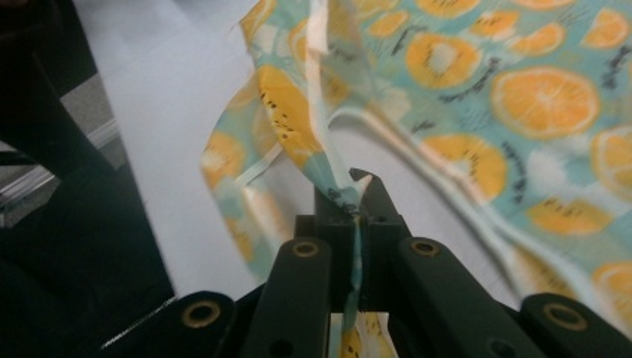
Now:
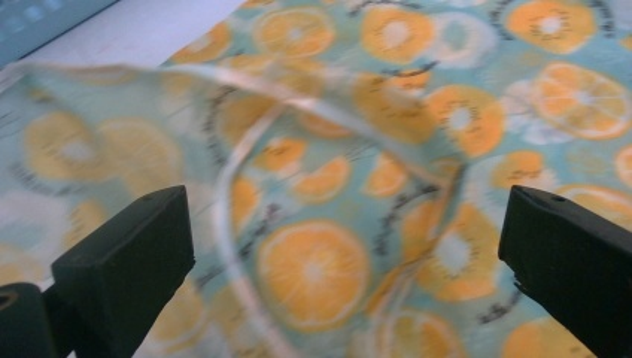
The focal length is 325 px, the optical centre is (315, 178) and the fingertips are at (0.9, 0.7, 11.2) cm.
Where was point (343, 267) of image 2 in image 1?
[573, 97]
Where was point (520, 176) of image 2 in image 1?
out of view
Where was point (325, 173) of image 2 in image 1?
[541, 35]
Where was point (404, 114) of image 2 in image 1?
out of view
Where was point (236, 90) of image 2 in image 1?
out of view
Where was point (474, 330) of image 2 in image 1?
out of view
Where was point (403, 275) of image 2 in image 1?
out of view
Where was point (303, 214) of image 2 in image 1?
[524, 63]
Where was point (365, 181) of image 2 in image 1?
[584, 38]
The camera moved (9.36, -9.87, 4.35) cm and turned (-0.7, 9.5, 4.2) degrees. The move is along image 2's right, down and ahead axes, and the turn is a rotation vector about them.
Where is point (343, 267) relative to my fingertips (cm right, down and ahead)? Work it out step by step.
Same point in image 1: (573, 97)
Lens distortion: small
Without the rotation = (573, 97) rotated by (0.7, -9.5, -4.2) degrees = (490, 86)
Parallax in y = 86 − 267 = -181 px
Pixels from centre = 86 − 178 = -92 px
Depth = (focal length × move down − pixels from centre × move ahead) / parallax = (325 × (-9.87) − (-92) × 4.35) / (-181) = (-3207.75 − (-400.2)) / (-181) = -2807.55 / (-181) = 15.5 cm
Right of the camera = (x − centre x) × depth / focal length = (343 − 315) × 15.5 / 325 = 1.3 cm
Down from the camera = (y − centre y) × depth / focal length = (267 − 178) × 15.5 / 325 = 4.2 cm
Offset = (right, down, depth) − fingertips = (1.3, 4.2, 15.5) − (0.9, 0.7, 11.2) = (0.4, 3.5, 4.3) cm
Would the fingertips close on that exact spot? no
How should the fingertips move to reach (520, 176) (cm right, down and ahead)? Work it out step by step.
Same point in image 1: out of view, so can't triangulate
Estimated depth ≈ 16.7 cm
Right of the camera ≈ 10.7 cm
Down from the camera ≈ -0.1 cm
Offset = (right, down, depth) − fingertips = (10.7, -0.1, 16.7) − (0.9, 0.7, 11.2) = (9.8, -0.8, 5.5) cm
Would the fingertips close on that exact spot? no
